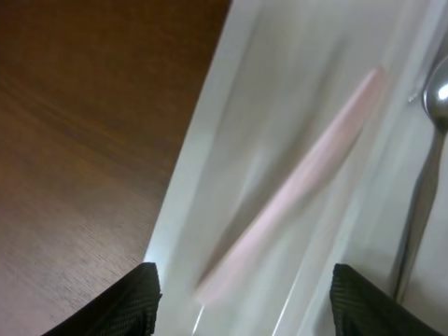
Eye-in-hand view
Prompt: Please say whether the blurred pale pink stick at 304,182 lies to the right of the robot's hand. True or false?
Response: True

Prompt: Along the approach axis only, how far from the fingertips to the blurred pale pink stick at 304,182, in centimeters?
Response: 9.9 centimeters

